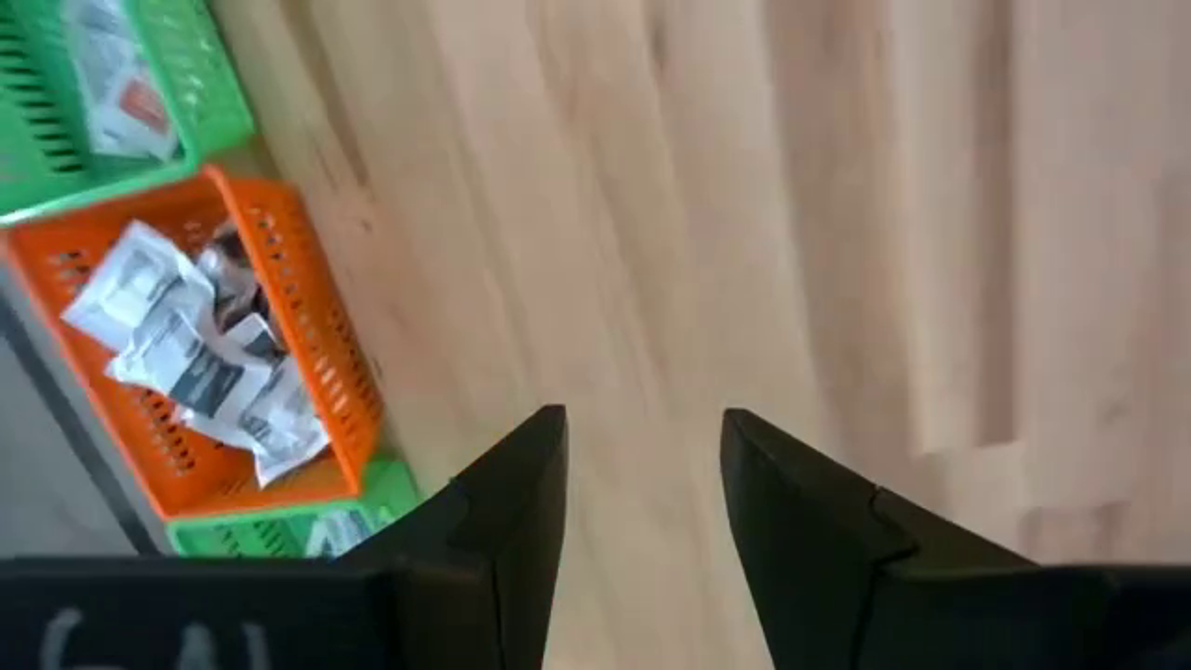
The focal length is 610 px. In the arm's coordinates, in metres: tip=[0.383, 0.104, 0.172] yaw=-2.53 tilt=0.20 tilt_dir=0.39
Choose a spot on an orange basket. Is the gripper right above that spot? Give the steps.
Orange basket: pixel (280, 373)
Going straight down, the gripper lands at: (697, 271)
Error right in the image ~ -0.183 m
Error up in the image ~ -0.044 m
Image right, in the arm's axes = (cos(yaw), sin(yaw)) = (cos(-2.53), sin(-2.53)) = (-0.819, -0.574)
Image up, in the arm's axes = (-sin(yaw), cos(yaw)) = (0.574, -0.819)
Move = error right * image right + error up * image up = -0.183 * (-0.819, -0.574) + (-0.044) * (0.574, -0.819) = (0.125, 0.141) m
Target = tip + move = (0.383, 0.104) + (0.125, 0.141) = (0.508, 0.245) m
Length of the move = sqrt(0.125**2 + 0.141**2) = 0.188 m
Lined up (within 0.02 m)? 0.188 >= 0.02, so no
